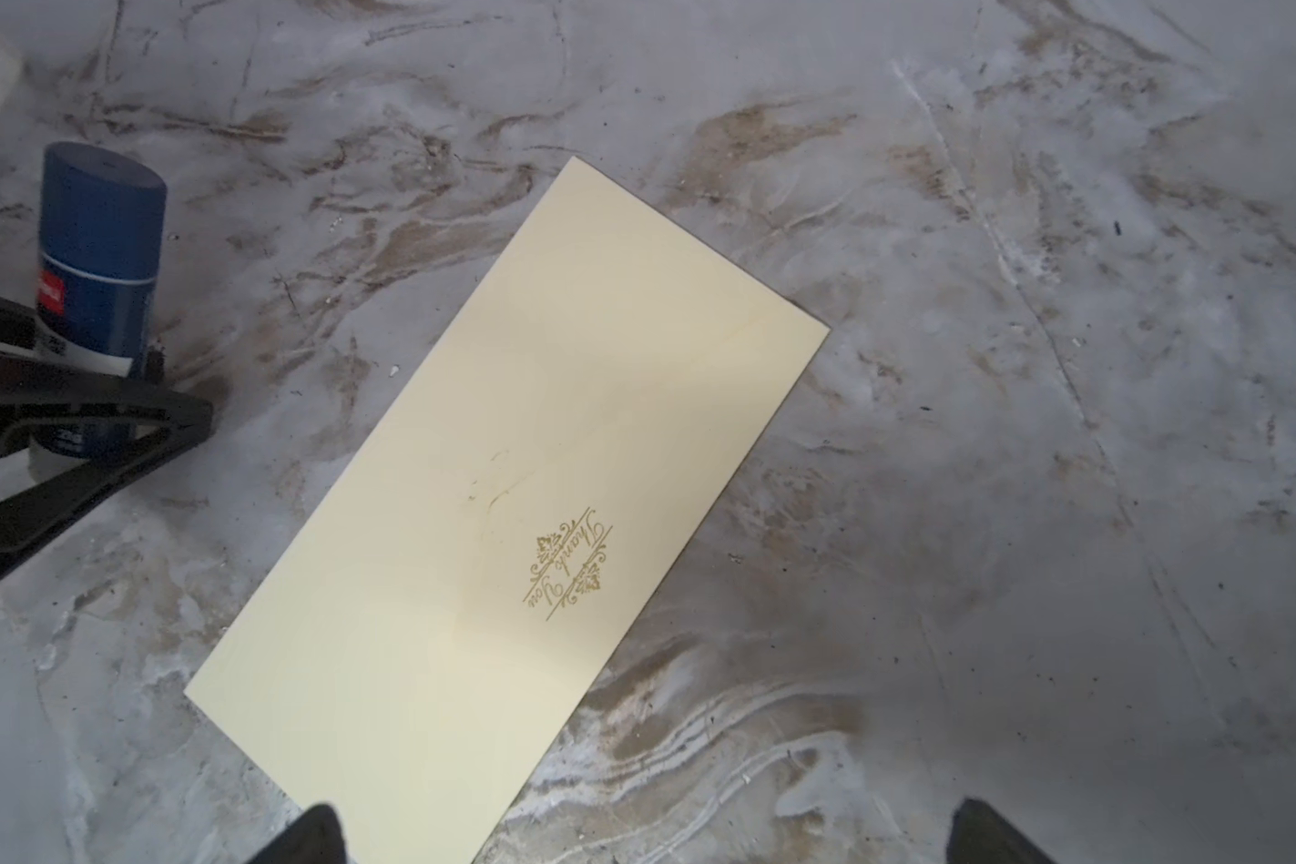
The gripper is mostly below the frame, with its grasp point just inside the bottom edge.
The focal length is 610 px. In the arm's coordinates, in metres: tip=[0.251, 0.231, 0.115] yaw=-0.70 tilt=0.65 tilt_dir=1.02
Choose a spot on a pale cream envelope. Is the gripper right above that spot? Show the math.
Pale cream envelope: at (403, 666)
Where the gripper would land: (677, 715)
Offset right in the picture ≈ -0.090 m
Offset up in the picture ≈ 0.014 m
Picture right, in the arm's axes = (cos(yaw), sin(yaw)) = (cos(-0.70), sin(-0.70)) = (0.765, -0.644)
Picture up, in the arm's axes = (-sin(yaw), cos(yaw)) = (0.644, 0.765)
Move = offset right × picture right + offset up × picture up = -0.090 × (0.765, -0.644) + 0.014 × (0.644, 0.765) = (-0.060, 0.069) m
Goal = tip + move = (0.251, 0.231) + (-0.060, 0.069) = (0.191, 0.300) m
Distance to move = √((-0.060)² + 0.069²) = 0.091 m
Lined up (within 0.02 m)? 0.091 ≥ 0.02, so no
